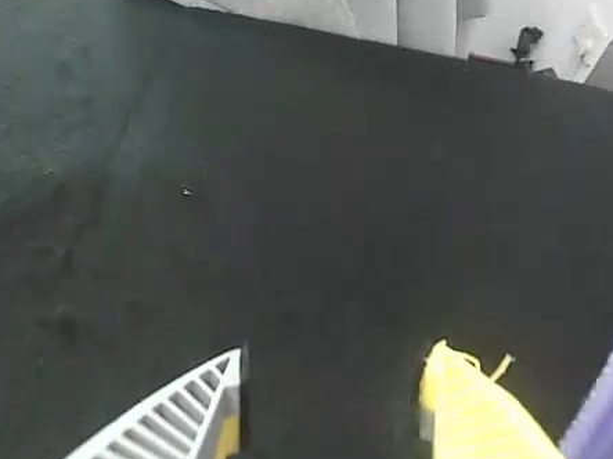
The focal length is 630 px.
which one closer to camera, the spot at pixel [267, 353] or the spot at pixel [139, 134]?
the spot at pixel [267, 353]
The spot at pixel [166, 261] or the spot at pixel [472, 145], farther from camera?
the spot at pixel [472, 145]
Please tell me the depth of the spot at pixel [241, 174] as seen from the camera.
363 millimeters
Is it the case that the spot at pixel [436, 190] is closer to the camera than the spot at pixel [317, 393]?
no
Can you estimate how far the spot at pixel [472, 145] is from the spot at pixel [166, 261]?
220 millimeters
